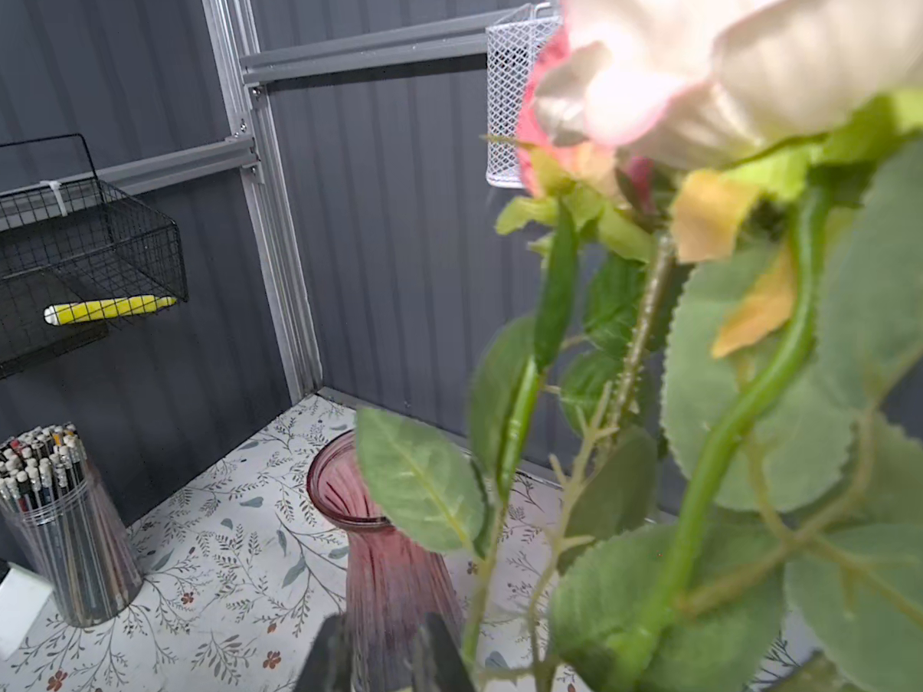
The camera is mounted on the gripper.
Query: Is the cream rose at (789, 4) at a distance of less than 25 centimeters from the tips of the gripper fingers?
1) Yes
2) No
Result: 1)
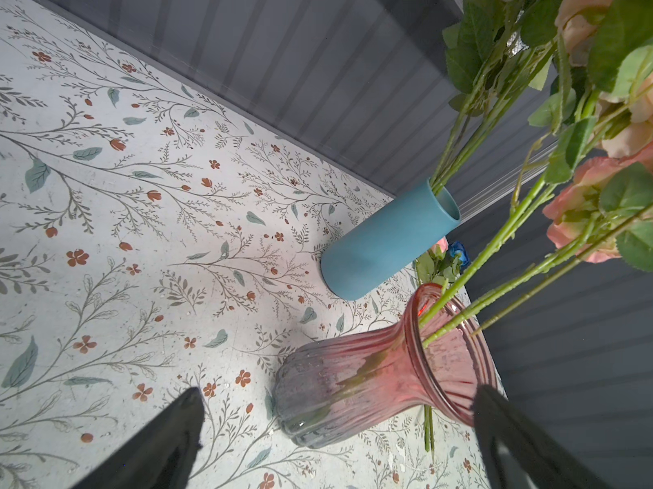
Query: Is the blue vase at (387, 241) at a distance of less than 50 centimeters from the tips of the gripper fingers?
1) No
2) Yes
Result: 2)
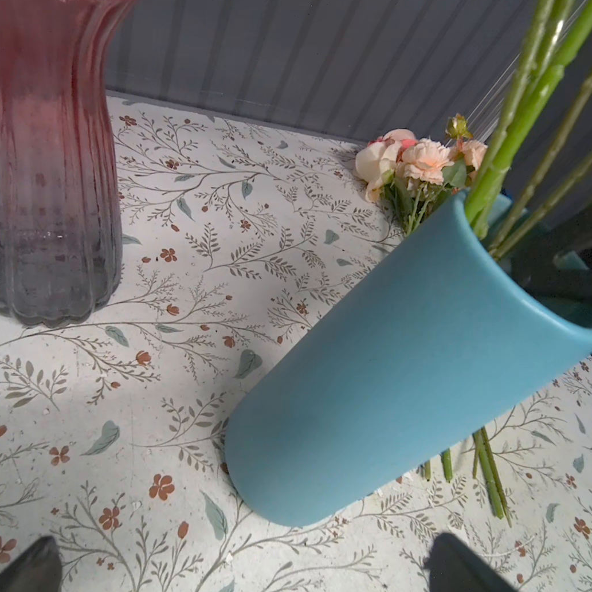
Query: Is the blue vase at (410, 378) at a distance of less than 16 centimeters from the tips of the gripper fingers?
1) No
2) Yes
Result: 2)
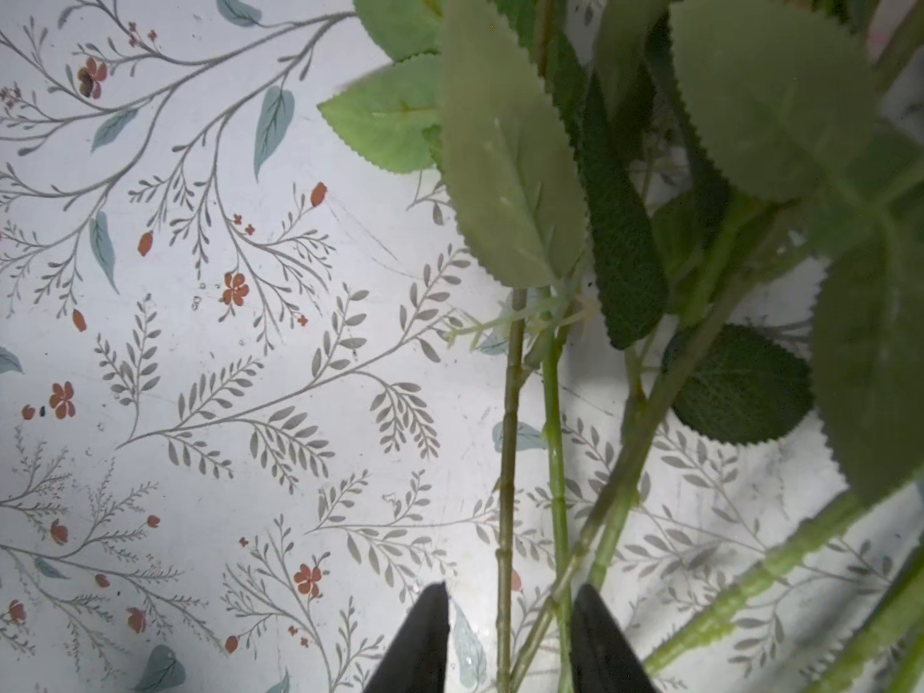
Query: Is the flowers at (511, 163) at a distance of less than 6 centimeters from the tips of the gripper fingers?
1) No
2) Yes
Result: 1)
